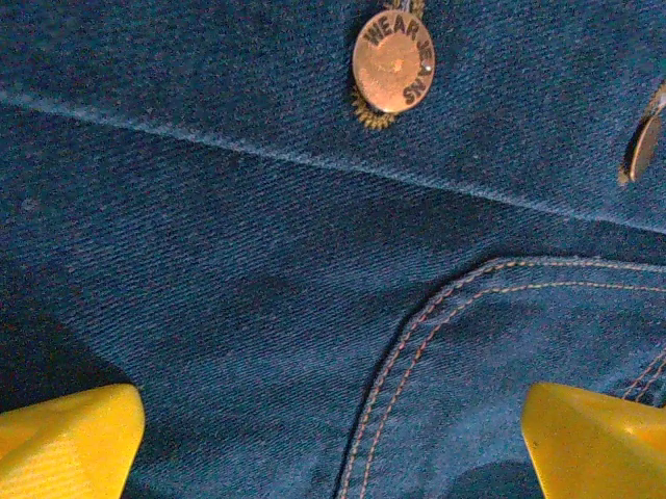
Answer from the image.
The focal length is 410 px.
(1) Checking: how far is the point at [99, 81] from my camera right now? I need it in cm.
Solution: About 6.3 cm
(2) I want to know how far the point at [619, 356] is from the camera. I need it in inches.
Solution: About 6.1 in
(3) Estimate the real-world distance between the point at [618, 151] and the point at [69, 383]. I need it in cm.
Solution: About 14.1 cm
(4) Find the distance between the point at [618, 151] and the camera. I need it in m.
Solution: About 0.104 m
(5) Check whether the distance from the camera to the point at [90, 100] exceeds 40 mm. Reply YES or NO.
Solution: YES
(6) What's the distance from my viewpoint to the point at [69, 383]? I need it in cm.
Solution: About 8.4 cm
